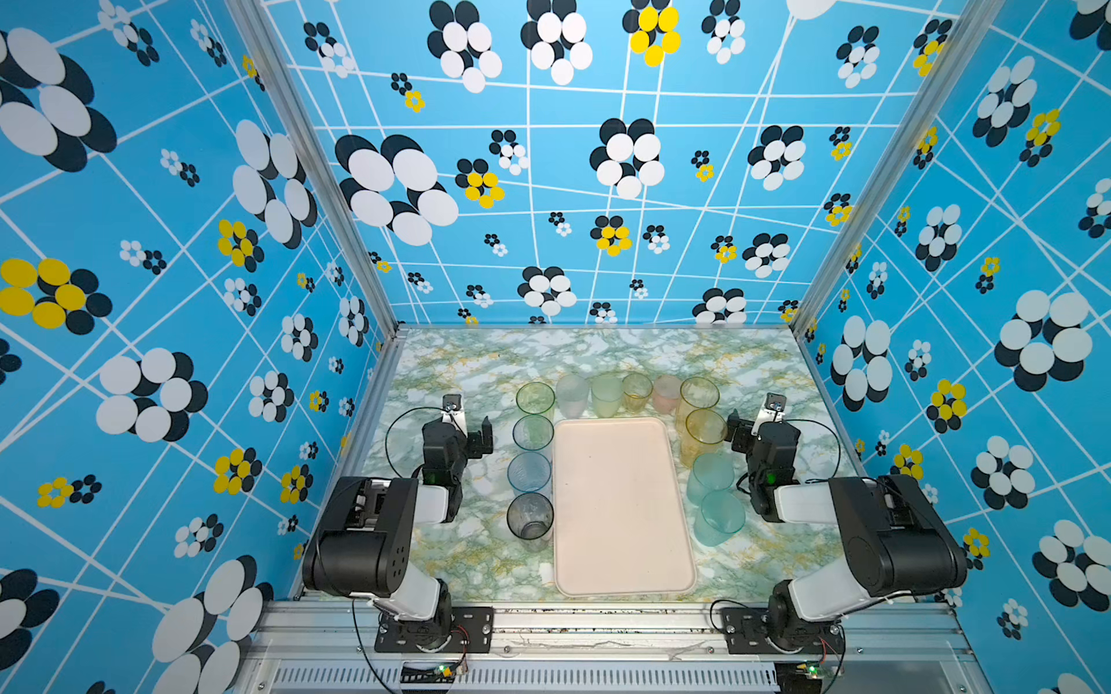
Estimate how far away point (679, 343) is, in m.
1.195
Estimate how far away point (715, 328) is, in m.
1.234
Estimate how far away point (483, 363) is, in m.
1.142
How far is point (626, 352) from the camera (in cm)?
117.7
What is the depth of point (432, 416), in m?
1.046
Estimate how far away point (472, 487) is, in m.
0.927
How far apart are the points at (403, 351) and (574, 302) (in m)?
0.497
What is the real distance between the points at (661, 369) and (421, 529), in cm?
68.4
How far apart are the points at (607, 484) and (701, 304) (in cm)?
60.1
